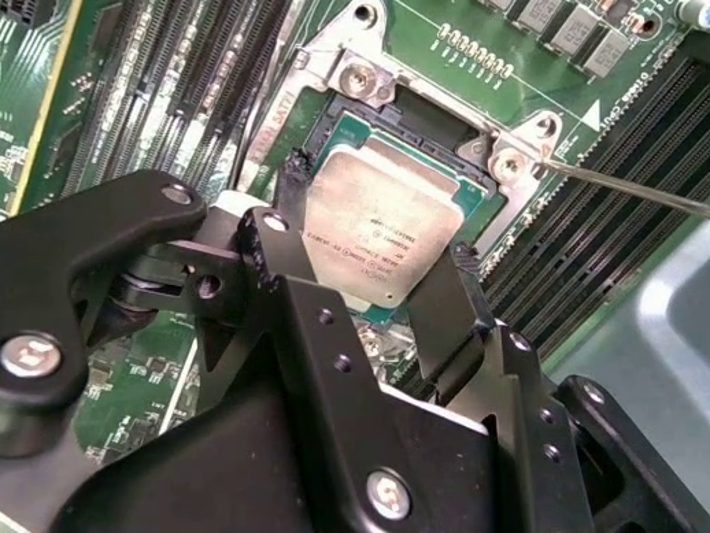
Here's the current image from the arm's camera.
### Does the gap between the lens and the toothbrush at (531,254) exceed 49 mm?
The camera can't see the toothbrush from here.

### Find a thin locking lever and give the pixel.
(636,193)

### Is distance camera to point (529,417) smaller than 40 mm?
no

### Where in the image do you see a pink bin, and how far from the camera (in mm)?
The camera can't see the pink bin from here.

